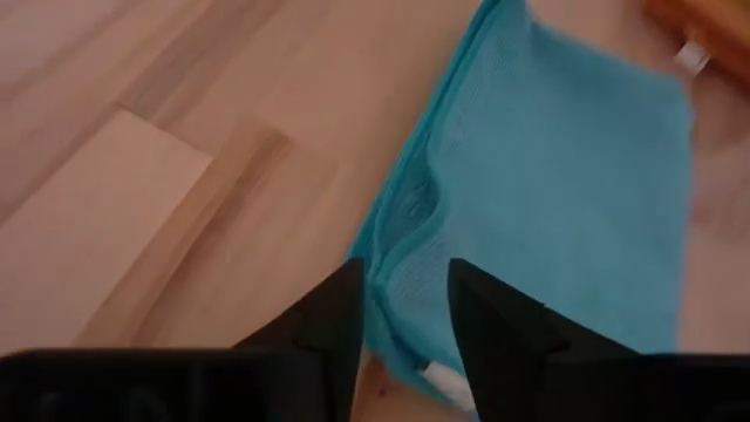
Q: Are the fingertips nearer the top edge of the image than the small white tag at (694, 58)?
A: No
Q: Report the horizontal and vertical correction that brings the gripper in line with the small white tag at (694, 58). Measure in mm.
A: Right by 213 mm, up by 69 mm
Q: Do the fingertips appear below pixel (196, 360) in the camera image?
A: No
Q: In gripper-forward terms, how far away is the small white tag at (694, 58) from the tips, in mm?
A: Approximately 193 mm
